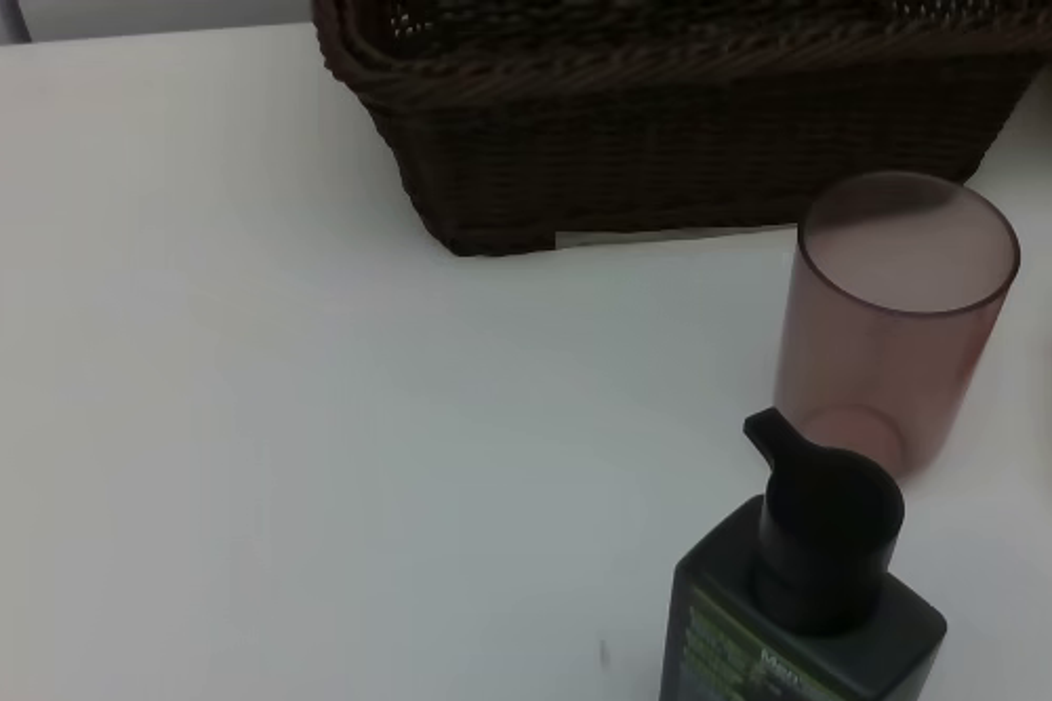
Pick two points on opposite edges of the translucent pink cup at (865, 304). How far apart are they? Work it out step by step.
Real span: about 6.9 cm
Edges: (791, 273), (980, 354)
Apparent span = sqrt((980 - 791)^2 + (354 - 273)^2) = 206 px
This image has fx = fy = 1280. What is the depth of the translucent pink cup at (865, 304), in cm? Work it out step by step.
Depth = focal length * real span / apparent span = 1280 * 6.9 / 206 = 42.9 cm
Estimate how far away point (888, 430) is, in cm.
45.7
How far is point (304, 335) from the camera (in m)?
0.540
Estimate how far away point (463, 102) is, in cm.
47.8
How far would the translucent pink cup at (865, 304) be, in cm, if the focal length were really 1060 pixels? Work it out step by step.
Depth = focal length * real span / apparent span = 1060 * 6.9 / 206 = 35.5 cm
